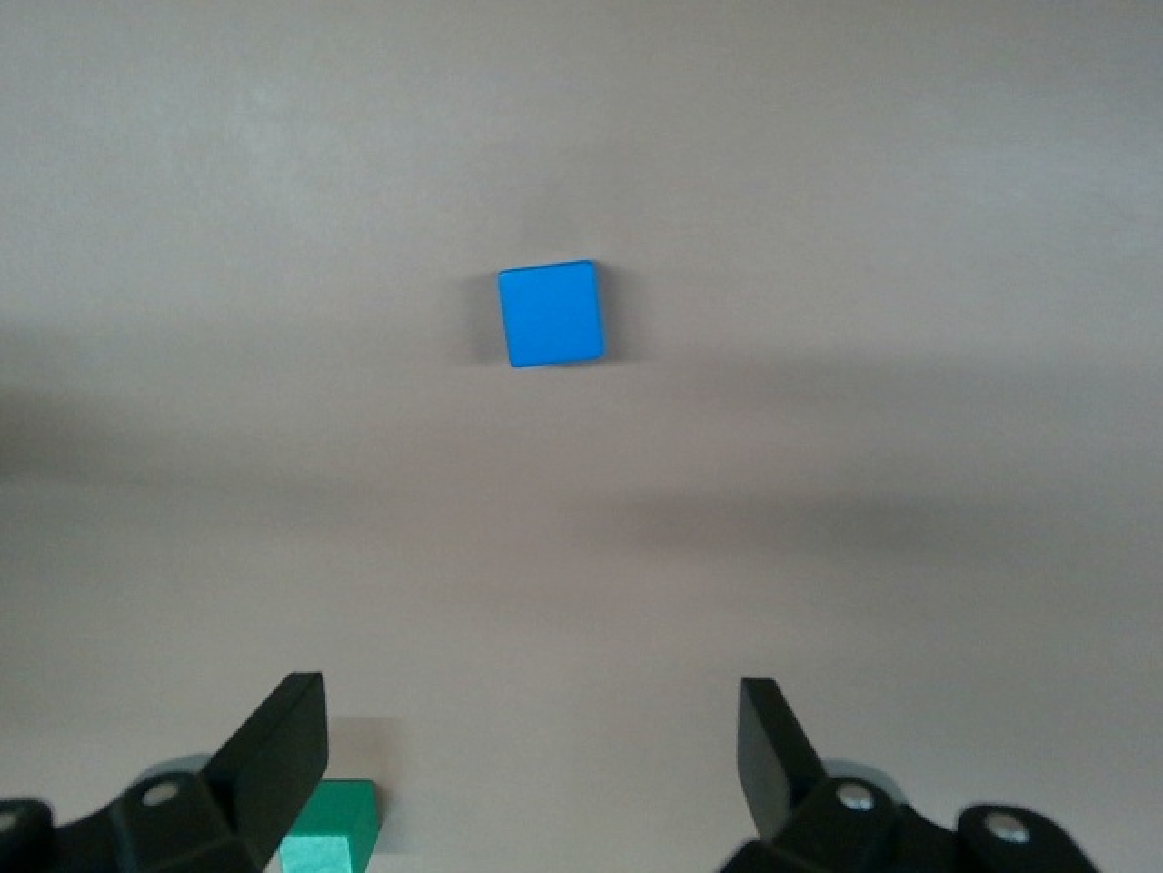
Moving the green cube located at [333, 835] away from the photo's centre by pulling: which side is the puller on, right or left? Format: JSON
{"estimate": "left"}
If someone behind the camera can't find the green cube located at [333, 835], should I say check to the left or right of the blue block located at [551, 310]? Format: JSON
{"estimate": "left"}
